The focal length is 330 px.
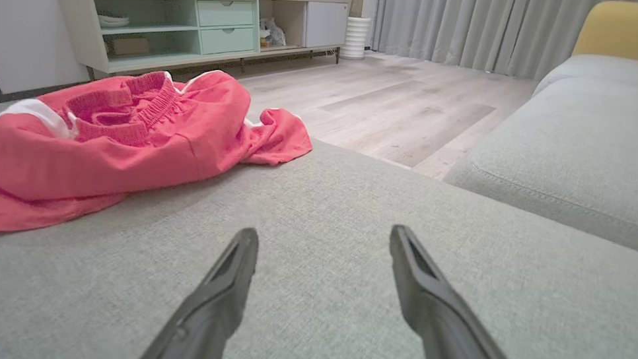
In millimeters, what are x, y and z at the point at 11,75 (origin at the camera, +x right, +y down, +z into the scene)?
(-1567, -533, 1653)

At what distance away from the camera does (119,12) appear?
6.198 feet

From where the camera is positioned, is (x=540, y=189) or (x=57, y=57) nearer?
(x=540, y=189)

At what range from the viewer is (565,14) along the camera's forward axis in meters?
2.761

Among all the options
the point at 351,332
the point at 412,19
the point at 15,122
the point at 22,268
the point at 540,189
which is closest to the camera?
the point at 351,332

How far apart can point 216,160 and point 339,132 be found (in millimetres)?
1274

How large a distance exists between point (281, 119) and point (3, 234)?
0.281 metres

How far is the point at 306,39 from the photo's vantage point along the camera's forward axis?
262.8 centimetres

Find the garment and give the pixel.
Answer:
(115, 138)

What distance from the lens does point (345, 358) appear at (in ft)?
0.501

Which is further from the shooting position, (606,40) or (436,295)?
(606,40)

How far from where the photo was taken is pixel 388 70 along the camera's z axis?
294.4 centimetres

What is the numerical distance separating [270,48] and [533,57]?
2.334 m

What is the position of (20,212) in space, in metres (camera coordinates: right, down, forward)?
(-0.226, 0.025, 0.238)

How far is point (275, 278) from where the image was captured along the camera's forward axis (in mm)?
198

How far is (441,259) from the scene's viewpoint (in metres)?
0.220

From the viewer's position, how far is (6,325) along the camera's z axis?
0.169 m

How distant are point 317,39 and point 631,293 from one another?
2.782 m
